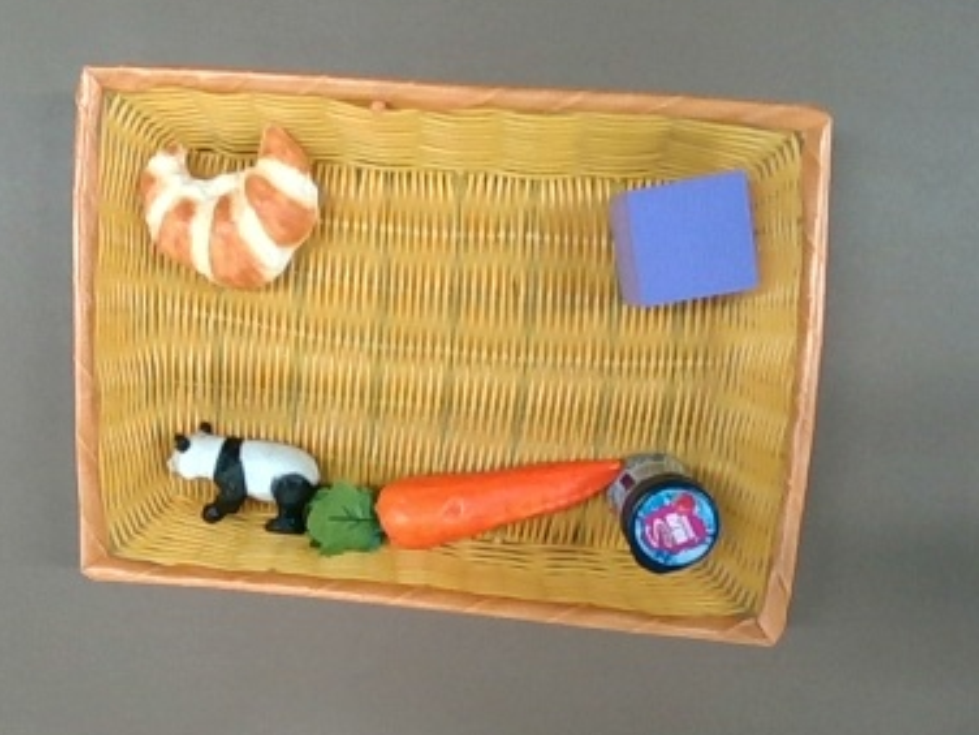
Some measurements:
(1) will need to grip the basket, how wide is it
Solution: 27.7 cm
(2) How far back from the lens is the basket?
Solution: 59.8 cm
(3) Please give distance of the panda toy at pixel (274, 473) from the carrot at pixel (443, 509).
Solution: 10.0 cm
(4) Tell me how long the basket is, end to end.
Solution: 39.8 cm
